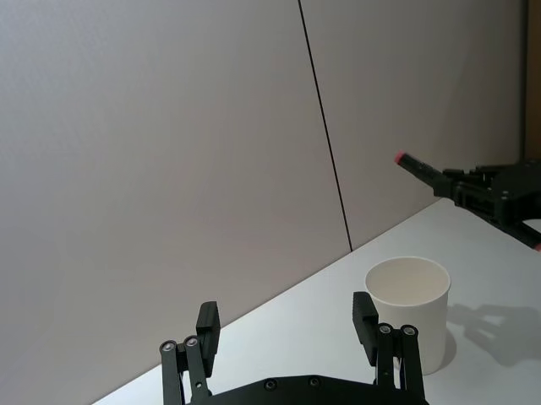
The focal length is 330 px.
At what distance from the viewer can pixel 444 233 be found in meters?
0.606

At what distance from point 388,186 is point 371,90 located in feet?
0.613

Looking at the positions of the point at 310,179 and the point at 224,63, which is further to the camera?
the point at 310,179

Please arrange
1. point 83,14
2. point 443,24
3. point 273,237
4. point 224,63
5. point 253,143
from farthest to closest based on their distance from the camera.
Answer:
point 443,24 > point 273,237 > point 253,143 > point 224,63 > point 83,14

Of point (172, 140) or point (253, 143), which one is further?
point (253, 143)

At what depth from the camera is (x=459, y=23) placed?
0.650 metres

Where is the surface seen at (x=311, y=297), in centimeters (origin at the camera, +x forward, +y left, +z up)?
(53.3, -6.3, -16.0)

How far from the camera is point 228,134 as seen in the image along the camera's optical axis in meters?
0.477

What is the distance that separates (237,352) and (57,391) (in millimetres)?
234

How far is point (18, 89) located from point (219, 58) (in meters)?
0.235

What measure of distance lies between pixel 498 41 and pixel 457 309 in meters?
0.613

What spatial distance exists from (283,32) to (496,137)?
60.3 centimetres

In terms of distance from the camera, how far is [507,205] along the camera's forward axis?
0.259 meters

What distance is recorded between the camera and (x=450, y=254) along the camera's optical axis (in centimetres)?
54.6

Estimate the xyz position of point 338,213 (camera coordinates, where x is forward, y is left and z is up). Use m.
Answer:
(0.602, -0.120, -0.029)

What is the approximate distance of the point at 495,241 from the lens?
1.800 feet

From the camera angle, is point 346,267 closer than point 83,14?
No

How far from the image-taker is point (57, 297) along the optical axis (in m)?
0.408

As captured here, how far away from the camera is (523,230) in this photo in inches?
11.12

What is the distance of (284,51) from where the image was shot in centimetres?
49.4

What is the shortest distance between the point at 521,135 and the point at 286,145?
26.88 inches

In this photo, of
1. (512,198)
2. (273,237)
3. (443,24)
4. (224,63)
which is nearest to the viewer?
(512,198)

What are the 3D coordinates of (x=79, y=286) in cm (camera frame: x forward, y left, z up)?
(41.8, 24.4, -11.2)
